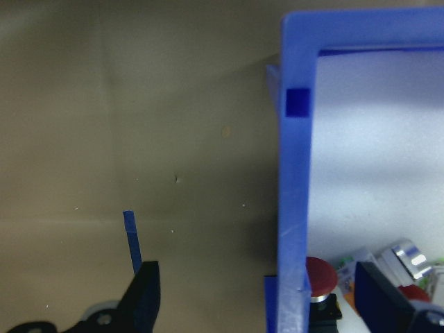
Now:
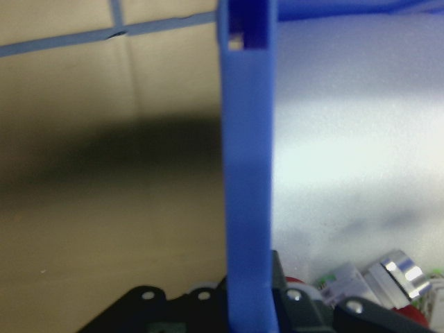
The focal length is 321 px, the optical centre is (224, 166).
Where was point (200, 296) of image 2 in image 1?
on the gripper
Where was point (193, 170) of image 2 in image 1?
out of view
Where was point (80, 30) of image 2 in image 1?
out of view
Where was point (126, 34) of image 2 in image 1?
out of view
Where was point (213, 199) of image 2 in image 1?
out of view
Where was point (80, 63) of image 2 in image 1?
out of view
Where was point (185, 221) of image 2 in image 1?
out of view
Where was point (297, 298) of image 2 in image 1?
on the gripper
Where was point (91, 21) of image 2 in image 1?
out of view
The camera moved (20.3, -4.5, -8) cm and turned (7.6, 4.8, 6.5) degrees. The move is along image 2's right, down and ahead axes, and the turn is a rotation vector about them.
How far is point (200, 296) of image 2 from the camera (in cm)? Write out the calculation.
In image 1: it moves with the camera, so can't triangulate
Estimated depth ≈ 11.4 cm
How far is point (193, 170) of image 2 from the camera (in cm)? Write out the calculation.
In image 1: out of view, so can't triangulate
Estimated depth ≈ 33.1 cm
